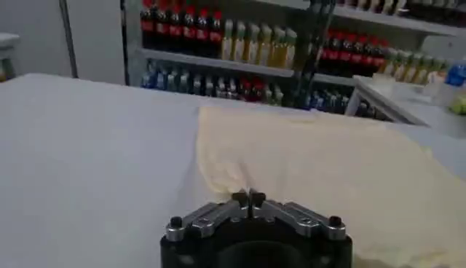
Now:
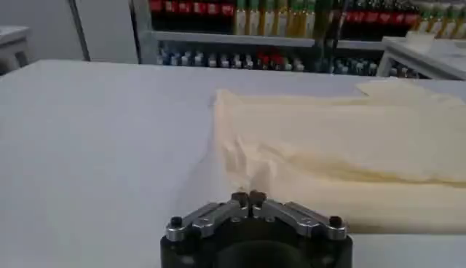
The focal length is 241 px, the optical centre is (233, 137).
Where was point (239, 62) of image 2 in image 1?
[223, 85]
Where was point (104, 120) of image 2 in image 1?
[87, 140]
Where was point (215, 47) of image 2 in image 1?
[201, 69]
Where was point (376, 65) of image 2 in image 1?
[348, 99]
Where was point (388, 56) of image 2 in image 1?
[357, 93]
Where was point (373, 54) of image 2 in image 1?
[345, 89]
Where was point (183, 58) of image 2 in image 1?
[169, 76]
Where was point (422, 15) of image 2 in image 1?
[388, 59]
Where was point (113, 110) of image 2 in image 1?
[97, 130]
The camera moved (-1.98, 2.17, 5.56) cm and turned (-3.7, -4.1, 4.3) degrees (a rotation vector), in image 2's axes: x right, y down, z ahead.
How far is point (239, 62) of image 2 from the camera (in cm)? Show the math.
Match in image 1: (223, 85)
Lens distortion: small
Without the rotation = (223, 85) rotated by (3.7, 4.1, -4.3) degrees = (236, 69)
Parallax in y = 69 − 62 = 7 px, too small to triangulate
Depth by eye ≈ 135.2 cm
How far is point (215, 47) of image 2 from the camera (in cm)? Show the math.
Match in image 1: (201, 69)
Lens distortion: small
Without the rotation = (201, 69) rotated by (3.7, 4.1, -4.3) degrees = (212, 54)
Parallax in y = 54 − 47 = 7 px, too small to triangulate
Depth by eye ≈ 149.9 cm
